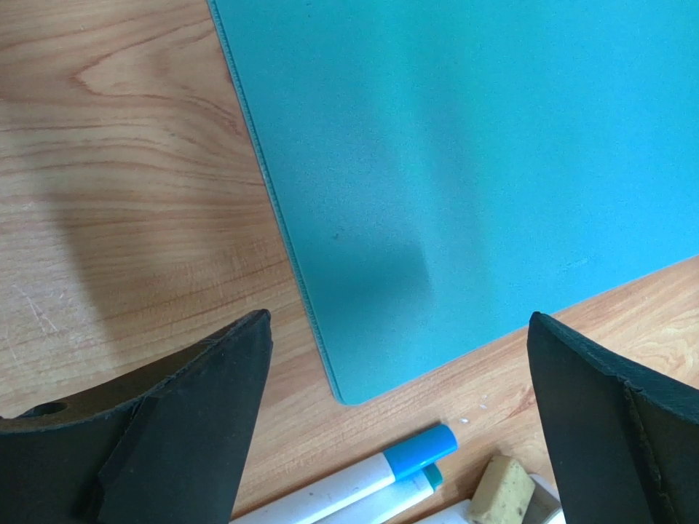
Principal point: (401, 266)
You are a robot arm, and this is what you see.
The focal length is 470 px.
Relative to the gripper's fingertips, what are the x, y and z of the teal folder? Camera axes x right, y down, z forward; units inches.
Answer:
(1.5, -2.4, 1.6)
